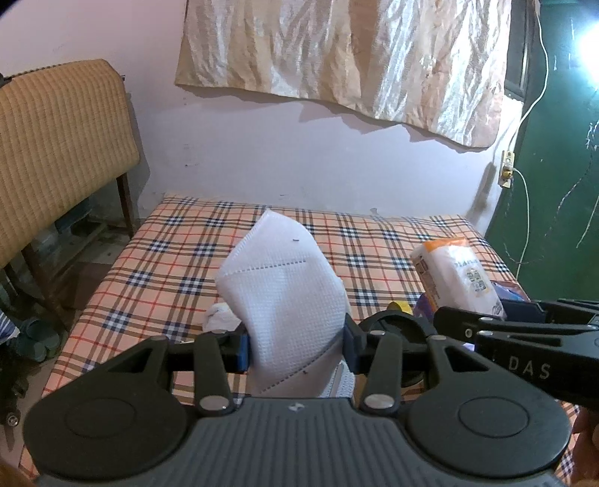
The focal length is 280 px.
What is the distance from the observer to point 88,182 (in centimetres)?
65.7

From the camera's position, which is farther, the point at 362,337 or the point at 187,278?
the point at 187,278

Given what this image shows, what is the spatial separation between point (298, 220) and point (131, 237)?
915 mm

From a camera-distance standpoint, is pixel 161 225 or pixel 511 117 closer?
pixel 161 225

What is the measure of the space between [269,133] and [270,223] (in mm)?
952

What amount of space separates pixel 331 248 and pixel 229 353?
479 millimetres

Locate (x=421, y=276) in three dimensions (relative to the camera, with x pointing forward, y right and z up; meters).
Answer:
(0.180, 0.086, -0.015)

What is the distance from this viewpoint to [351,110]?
92.7 cm

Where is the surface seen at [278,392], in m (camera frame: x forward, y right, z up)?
(0.115, -0.009, -0.062)

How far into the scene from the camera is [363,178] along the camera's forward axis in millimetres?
1087

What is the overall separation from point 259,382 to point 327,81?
996 mm

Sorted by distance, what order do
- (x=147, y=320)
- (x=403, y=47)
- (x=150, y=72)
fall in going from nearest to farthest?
(x=147, y=320)
(x=403, y=47)
(x=150, y=72)

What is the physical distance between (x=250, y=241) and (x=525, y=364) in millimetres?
140

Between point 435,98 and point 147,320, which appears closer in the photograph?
point 147,320

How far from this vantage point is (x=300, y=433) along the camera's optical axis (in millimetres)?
50

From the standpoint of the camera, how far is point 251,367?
11.5 cm

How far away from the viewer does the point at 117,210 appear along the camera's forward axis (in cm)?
113.7

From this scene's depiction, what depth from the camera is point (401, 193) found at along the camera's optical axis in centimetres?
111.6

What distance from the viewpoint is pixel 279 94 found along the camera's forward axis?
2.841 ft

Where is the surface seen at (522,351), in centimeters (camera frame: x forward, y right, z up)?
(7.7, 8.8, -3.8)

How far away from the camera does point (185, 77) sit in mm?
811

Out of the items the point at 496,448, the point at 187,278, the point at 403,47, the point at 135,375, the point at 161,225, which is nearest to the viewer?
the point at 496,448

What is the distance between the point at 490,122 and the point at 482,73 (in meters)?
0.22
